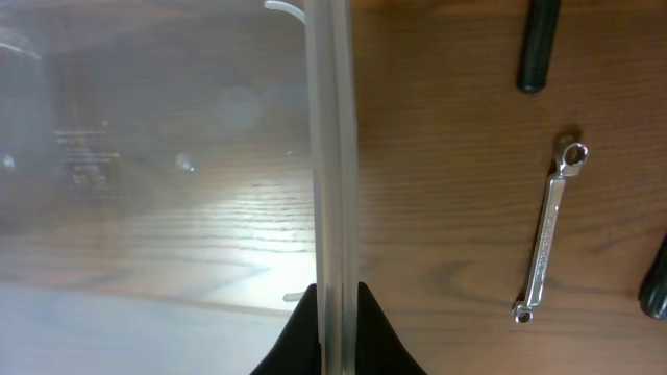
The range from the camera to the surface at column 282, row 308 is 11.4 in.
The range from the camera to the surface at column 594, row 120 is 9.1 in.
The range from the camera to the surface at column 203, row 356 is 12.1 in.
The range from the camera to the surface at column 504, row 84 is 8.6 in.
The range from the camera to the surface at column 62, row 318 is 11.1 in.
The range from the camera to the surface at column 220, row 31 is 7.9 in.
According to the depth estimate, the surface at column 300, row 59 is 8.2 in from the camera.
